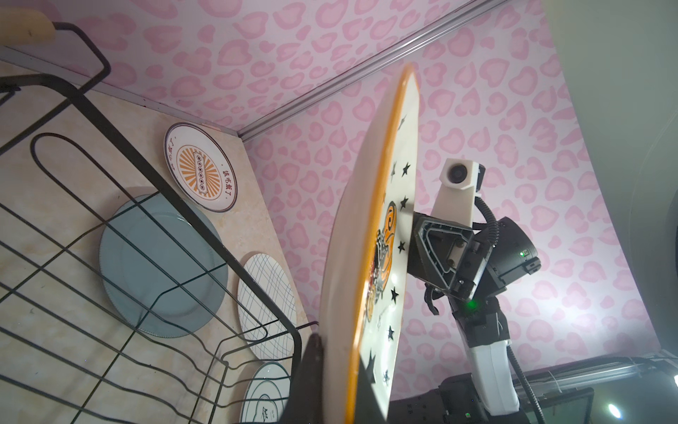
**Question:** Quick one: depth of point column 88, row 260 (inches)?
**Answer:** 11.7 inches

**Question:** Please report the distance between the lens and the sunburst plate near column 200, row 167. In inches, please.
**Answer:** 21.4 inches

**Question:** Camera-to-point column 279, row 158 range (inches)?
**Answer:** 32.7 inches

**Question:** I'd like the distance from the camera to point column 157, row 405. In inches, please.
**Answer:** 12.4 inches

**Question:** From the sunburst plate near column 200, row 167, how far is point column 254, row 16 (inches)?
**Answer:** 12.1 inches

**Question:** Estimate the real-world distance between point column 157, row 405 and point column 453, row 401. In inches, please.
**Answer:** 20.1 inches

